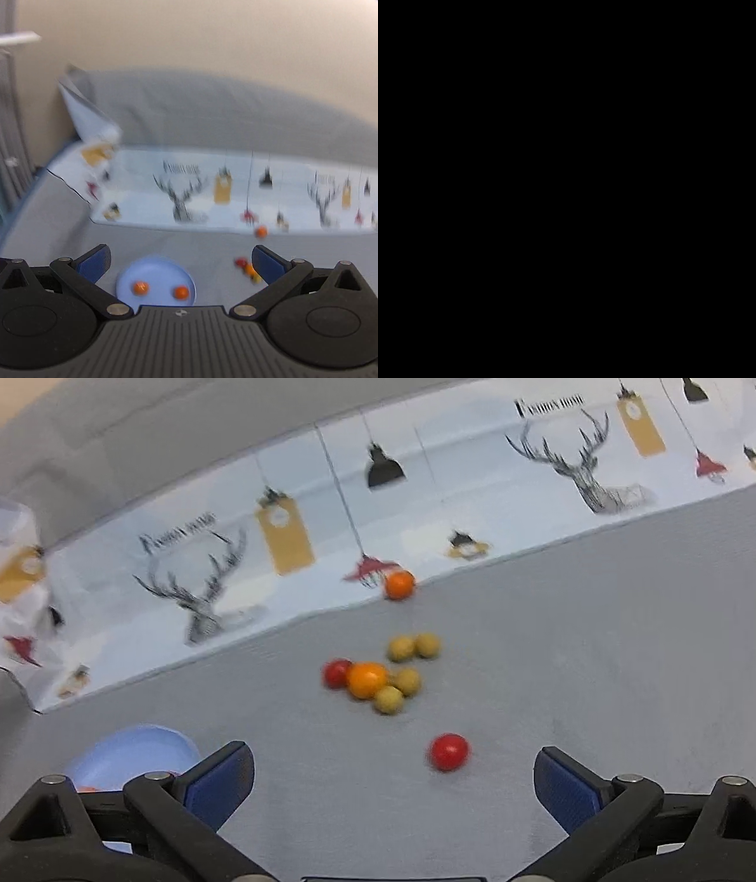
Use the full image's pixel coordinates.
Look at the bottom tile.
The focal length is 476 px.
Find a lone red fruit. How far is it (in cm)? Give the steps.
Location: (449, 752)
Edges: (430, 759), (468, 744)
Span in pixels = sqrt((468 - 430)^2 + (759 - 744)^2) = 41 px
Real span: about 3.2 cm
Distance = focal length * real span / span in pixels = 476 * 3.2 / 41 = 37.2 cm
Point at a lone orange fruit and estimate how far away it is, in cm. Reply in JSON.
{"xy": [399, 586], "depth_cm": 56.5}
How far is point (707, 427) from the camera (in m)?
0.66
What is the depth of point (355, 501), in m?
0.67
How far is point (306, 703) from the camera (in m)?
0.47
